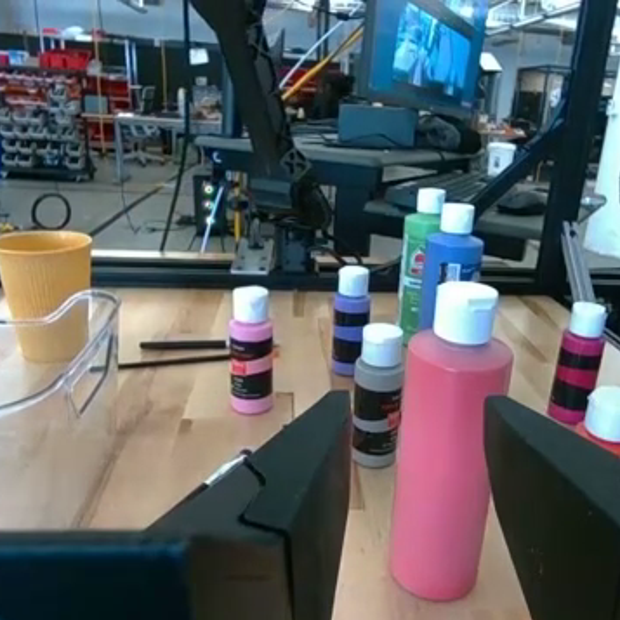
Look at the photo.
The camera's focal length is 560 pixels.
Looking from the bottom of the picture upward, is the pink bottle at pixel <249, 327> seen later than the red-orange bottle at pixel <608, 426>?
Yes
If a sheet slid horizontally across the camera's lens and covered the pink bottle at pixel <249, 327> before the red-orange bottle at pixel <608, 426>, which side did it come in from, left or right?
Left
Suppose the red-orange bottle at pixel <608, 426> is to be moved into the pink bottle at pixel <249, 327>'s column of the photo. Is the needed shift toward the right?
No
